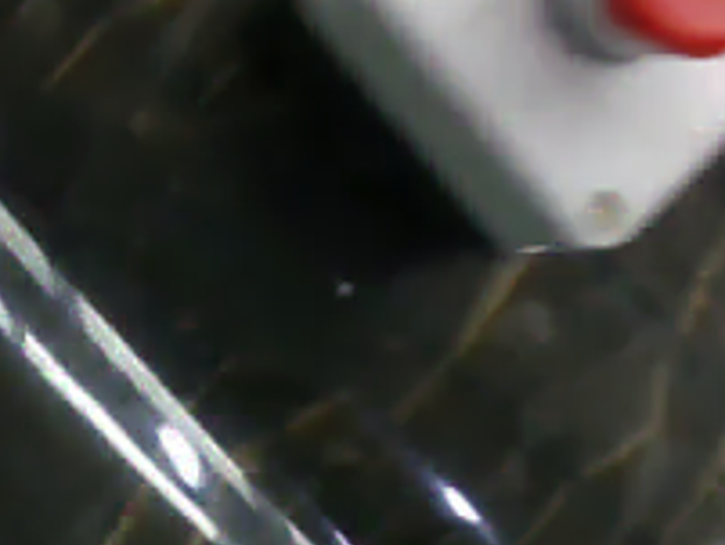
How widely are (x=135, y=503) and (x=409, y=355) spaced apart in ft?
0.227

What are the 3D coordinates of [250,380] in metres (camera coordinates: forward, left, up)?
(0.348, 0.023, -0.023)

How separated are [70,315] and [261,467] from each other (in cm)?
5.3

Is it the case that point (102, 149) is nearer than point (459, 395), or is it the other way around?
point (102, 149)

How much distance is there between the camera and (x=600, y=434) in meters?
0.380

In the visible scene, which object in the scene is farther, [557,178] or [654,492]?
[654,492]

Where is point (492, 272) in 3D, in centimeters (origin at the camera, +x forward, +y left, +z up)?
(37.0, -2.8, 0.0)

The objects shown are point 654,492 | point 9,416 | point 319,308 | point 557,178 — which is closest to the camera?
point 557,178

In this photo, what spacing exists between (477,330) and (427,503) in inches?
1.56

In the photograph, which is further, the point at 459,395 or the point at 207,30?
the point at 459,395

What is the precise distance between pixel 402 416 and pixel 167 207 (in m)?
0.070

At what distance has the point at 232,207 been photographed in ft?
1.138

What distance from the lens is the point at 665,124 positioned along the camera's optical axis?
1.017 ft

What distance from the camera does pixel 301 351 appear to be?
353 mm

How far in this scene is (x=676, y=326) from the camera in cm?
38.7

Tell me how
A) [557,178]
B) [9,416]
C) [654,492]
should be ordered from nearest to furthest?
[557,178] → [9,416] → [654,492]

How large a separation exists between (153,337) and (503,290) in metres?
0.080

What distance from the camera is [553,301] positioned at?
37.5 cm

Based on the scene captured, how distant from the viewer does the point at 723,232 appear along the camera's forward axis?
39.1 cm

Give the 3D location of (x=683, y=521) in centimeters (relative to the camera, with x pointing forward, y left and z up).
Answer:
(38.8, -7.2, -5.7)

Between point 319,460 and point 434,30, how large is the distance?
0.341 feet

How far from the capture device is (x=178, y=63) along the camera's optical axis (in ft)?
1.121

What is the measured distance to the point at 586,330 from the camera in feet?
1.241
